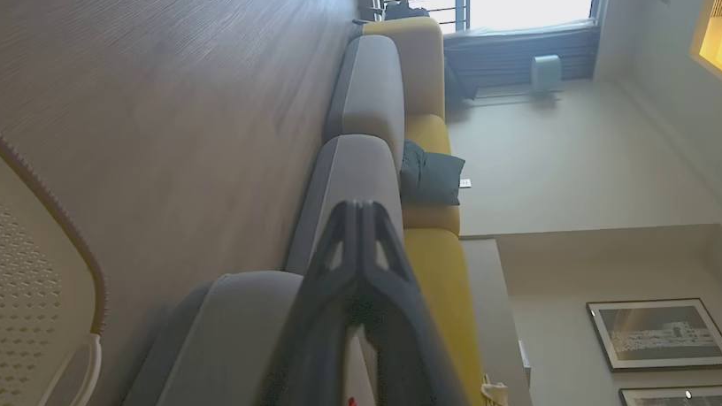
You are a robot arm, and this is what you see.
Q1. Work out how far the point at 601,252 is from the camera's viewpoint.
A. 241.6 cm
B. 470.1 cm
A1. A

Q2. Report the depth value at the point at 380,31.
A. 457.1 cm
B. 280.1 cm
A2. B

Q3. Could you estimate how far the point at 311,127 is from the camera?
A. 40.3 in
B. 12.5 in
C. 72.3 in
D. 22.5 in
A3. C

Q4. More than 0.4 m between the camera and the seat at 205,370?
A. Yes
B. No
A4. A

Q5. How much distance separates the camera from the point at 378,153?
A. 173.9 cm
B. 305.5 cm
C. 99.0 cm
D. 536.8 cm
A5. A

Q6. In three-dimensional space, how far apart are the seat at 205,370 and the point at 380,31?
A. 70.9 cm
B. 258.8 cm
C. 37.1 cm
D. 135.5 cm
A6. B

